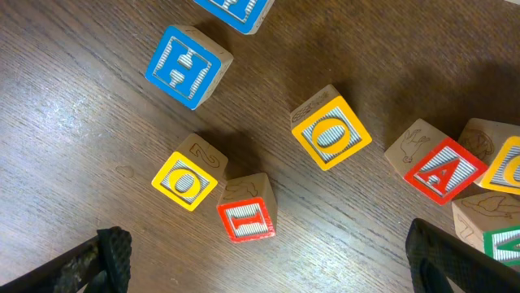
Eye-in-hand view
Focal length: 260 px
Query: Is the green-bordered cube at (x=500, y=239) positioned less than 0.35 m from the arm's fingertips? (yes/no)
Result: Yes.
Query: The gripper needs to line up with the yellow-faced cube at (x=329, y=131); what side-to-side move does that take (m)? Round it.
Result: right 0.04
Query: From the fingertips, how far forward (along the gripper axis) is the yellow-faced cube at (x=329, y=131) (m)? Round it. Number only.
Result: 0.05
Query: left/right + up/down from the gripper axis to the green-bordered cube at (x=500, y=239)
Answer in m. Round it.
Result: right 0.14, then down 0.04
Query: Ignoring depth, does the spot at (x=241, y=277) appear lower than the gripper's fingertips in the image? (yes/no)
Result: Yes.
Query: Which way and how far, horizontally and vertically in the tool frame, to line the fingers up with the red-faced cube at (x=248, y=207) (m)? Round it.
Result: left 0.01, then down 0.03
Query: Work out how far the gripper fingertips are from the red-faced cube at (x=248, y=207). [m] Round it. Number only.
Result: 0.06
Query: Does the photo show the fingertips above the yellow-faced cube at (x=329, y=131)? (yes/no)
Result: No.
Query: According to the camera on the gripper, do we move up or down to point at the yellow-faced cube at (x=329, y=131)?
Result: up
